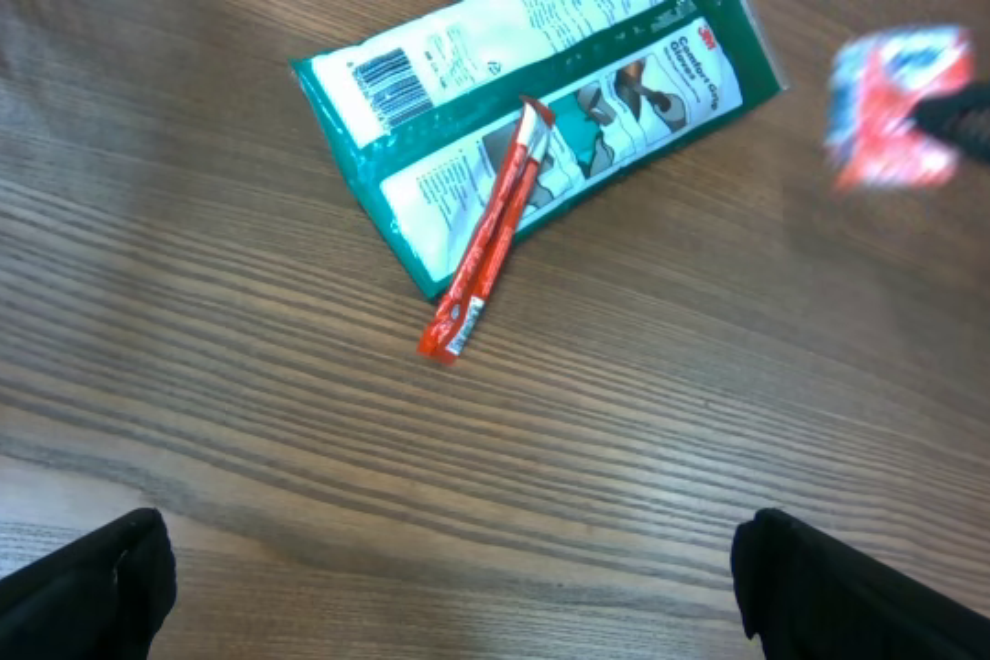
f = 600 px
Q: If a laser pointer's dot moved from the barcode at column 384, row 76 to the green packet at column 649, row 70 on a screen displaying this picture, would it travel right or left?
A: right
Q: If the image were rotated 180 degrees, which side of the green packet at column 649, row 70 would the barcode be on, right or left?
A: right
